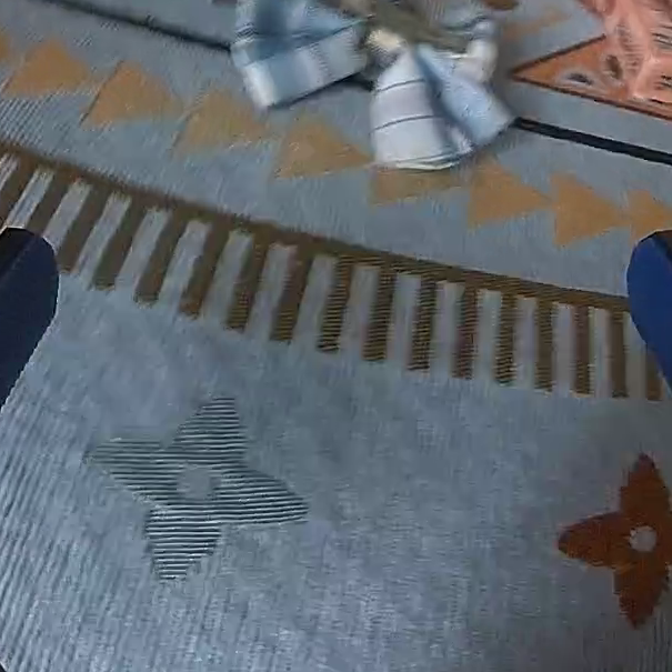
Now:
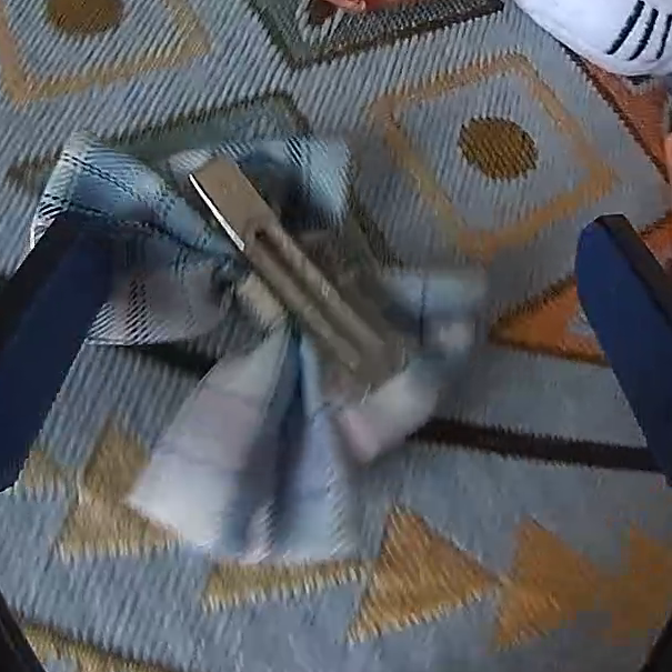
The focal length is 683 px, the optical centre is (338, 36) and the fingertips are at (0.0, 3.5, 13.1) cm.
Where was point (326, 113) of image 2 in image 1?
out of view
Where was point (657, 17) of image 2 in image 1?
out of view
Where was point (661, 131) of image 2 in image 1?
out of view
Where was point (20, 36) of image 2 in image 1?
out of view
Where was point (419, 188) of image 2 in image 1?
[452, 11]
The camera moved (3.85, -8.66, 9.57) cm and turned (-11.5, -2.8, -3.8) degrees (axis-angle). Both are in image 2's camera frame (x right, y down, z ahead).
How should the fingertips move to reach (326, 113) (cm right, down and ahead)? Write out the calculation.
Match in image 1: out of view, so can't triangulate
Estimated depth ≈ 14.7 cm
Right of the camera = (x − centre x) × depth / focal length = (326 − 338) × 14.7 / 683 = -0.3 cm
Down from the camera = (y − centre y) × depth / focal length = (113 − 36) × 14.7 / 683 = 1.7 cm
From the fingertips = (right, down, depth) − fingertips = (-0.3, 1.7, 14.7) − (0.0, 3.5, 13.1) = (-0.3, -1.8, 1.6) cm
Would the fingertips close on that exact spot? no
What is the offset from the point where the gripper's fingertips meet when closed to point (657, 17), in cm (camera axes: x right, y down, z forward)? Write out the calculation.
Match in image 1: out of view, so can't triangulate
Estimated depth ≈ 14.8 cm
Right of the camera ≈ 7.5 cm
Down from the camera ≈ -0.5 cm
From the fingertips = (right, down, depth) − fingertips = (7.5, -0.5, 14.8) − (0.0, 3.5, 13.1) = (7.5, -4.0, 1.7) cm
Would the fingertips close on that exact spot? no
